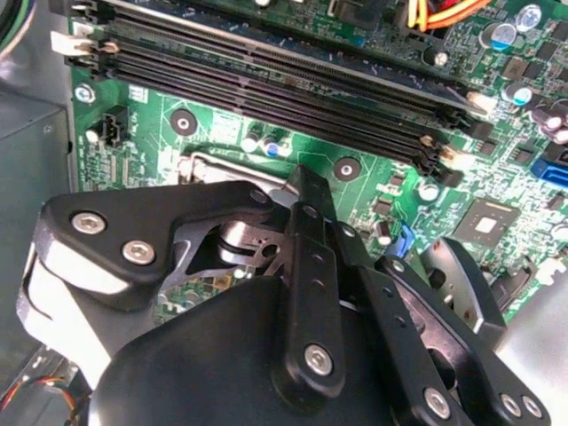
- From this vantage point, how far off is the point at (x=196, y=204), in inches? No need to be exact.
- 4 in
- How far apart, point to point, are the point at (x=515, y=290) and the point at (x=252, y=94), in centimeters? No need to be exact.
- 15 cm
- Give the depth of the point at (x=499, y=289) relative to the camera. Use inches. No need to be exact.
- 7 in
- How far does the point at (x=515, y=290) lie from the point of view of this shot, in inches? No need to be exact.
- 7 in
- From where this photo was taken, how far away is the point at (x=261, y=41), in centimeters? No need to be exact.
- 10 cm
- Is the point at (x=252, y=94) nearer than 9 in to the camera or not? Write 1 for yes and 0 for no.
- 1
